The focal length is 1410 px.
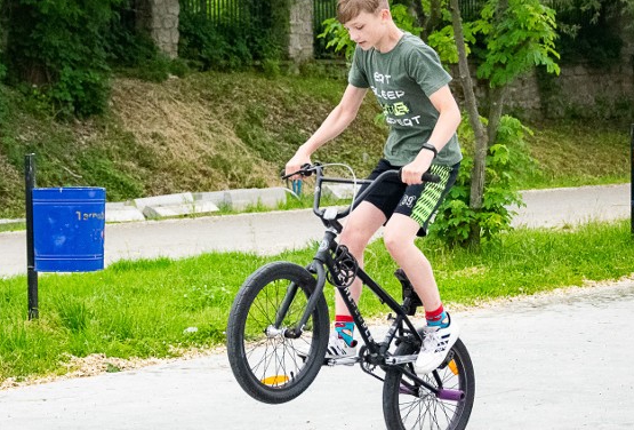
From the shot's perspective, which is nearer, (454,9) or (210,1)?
(454,9)

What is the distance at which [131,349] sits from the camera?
9023 millimetres

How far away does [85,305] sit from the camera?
9.92m

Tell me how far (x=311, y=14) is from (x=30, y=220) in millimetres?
21468

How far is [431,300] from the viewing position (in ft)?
21.2

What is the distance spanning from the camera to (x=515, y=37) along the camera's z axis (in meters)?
13.4

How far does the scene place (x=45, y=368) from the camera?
27.7 feet

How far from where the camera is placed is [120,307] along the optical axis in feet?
33.3

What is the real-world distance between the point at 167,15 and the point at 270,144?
3.65 metres

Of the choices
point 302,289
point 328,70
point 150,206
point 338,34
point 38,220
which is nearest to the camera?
point 302,289

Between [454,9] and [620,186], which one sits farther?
[620,186]

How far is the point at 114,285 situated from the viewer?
1174 centimetres

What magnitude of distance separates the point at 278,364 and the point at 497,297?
18.3ft

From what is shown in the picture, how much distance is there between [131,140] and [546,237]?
1114 cm

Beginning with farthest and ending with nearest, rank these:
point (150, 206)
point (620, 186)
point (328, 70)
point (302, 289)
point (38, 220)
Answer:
1. point (328, 70)
2. point (620, 186)
3. point (150, 206)
4. point (38, 220)
5. point (302, 289)

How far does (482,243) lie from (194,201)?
7.55m

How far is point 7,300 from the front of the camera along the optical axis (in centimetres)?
1070

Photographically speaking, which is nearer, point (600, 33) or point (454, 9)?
point (454, 9)

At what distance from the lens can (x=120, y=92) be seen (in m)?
25.5

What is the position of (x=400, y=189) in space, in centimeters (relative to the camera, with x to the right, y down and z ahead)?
(38, -12, 647)

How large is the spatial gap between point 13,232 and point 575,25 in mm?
18912

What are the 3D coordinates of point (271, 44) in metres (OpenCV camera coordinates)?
(-0.96, -3.57, 29.41)

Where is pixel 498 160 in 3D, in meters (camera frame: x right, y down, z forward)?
(1.75, -0.52, 13.62)
